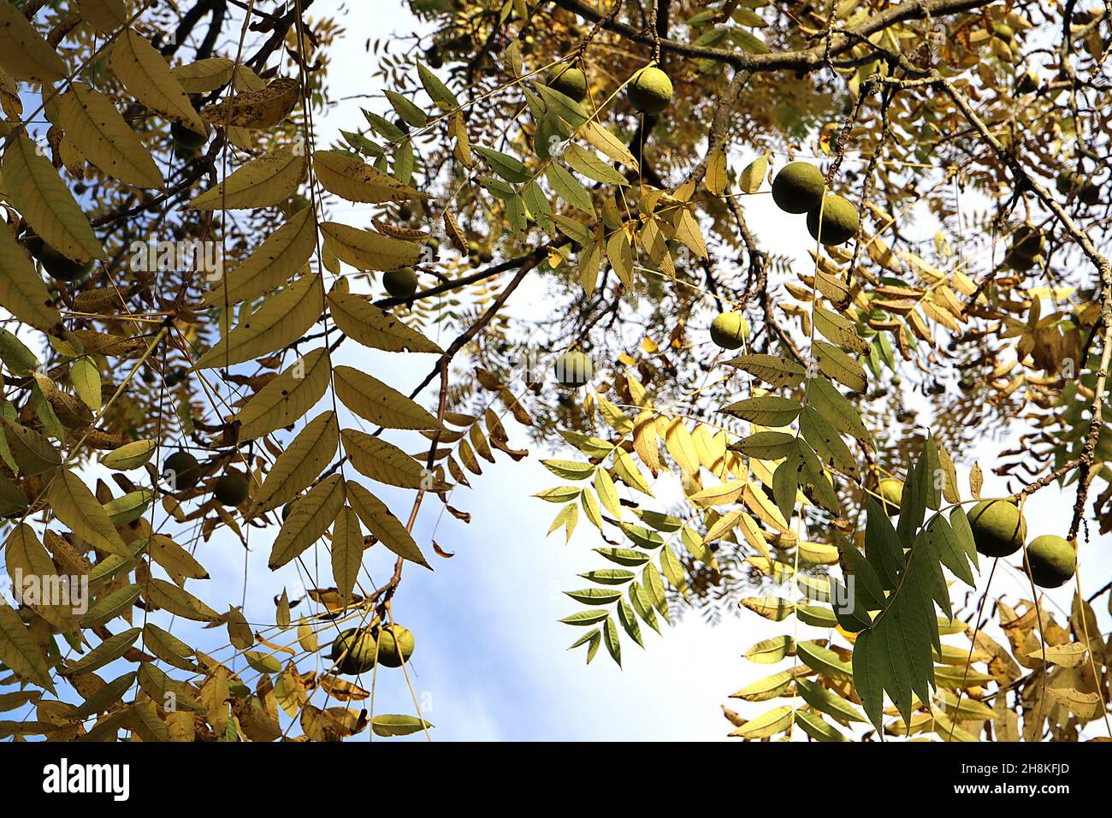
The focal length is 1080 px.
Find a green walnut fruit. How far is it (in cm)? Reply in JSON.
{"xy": [56, 261], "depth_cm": 96.3}
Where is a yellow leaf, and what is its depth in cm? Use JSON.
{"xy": [269, 325], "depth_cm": 67.2}
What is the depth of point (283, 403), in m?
0.665
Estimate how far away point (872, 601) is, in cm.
72.9
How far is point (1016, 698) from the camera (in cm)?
98.3
